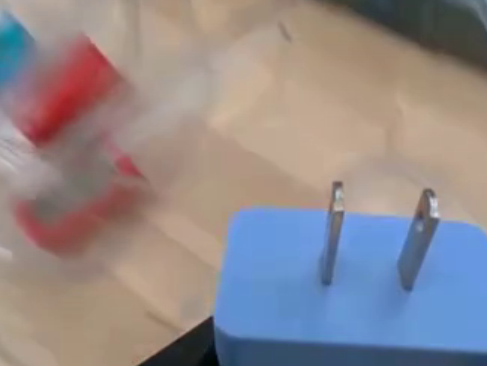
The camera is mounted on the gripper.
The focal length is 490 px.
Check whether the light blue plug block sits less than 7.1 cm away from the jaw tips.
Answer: Yes.
